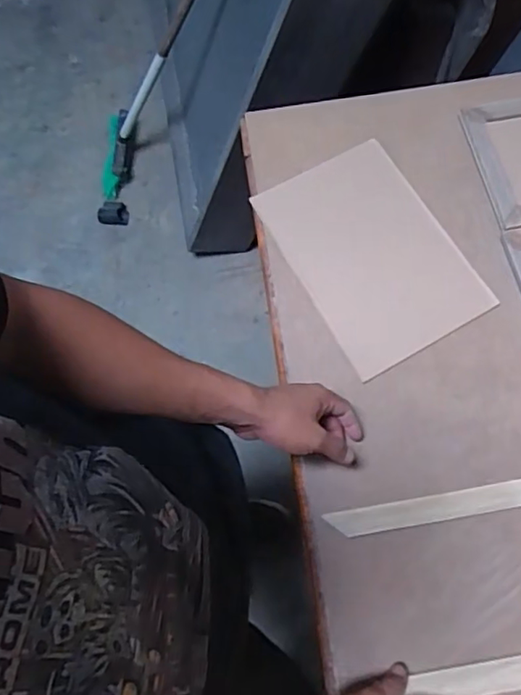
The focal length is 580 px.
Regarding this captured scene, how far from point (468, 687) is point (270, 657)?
0.924 feet

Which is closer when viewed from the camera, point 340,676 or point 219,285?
point 340,676

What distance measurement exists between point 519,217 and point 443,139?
15.2cm

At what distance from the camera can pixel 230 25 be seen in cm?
123.0

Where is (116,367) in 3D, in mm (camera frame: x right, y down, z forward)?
(-119, 14, 497)

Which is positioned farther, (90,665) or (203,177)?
(203,177)

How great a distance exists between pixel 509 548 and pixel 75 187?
1492 millimetres

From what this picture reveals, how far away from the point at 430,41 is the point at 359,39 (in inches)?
6.95

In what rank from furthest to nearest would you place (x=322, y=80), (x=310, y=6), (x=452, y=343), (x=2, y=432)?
(x=322, y=80)
(x=310, y=6)
(x=452, y=343)
(x=2, y=432)

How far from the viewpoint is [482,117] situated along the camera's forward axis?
2.550 feet

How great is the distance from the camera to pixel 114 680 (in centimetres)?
33.4

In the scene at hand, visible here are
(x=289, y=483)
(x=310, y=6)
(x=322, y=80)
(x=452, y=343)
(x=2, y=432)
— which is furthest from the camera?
(x=289, y=483)

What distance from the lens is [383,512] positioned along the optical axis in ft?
2.180

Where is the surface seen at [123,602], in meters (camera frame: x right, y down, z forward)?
(-0.078, 0.145, 0.363)

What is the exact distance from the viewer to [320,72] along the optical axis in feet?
3.449

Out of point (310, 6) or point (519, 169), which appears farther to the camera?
point (310, 6)

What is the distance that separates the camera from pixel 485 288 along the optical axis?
2.406 ft

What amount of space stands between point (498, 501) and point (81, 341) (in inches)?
18.94

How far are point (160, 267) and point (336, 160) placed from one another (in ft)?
3.000

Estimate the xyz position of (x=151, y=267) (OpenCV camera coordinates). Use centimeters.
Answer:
(-30.4, -23.0, 162.2)

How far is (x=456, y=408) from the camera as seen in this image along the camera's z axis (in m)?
0.693

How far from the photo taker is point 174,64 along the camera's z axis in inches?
59.87

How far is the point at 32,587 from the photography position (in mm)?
283
